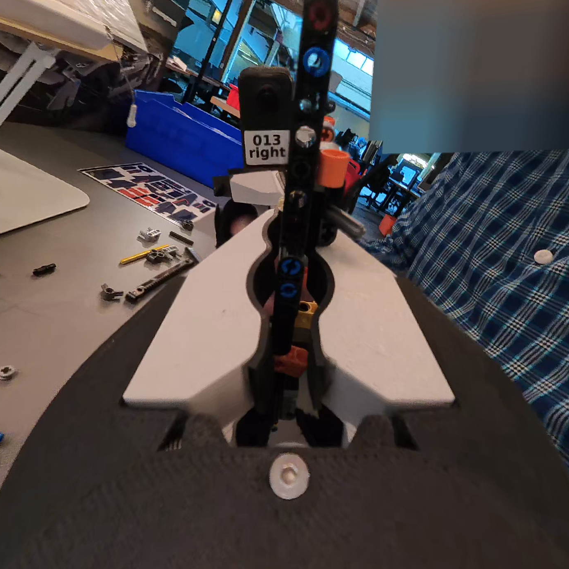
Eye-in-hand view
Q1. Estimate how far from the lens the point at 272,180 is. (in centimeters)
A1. 15.8 centimeters

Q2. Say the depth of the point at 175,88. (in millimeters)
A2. 3720 millimeters

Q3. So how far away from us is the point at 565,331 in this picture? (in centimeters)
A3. 19.0 centimeters

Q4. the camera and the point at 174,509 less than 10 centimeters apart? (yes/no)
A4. Yes

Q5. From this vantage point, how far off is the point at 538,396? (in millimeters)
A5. 184 millimeters

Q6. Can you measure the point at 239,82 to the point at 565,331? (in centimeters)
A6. 27.5 centimeters

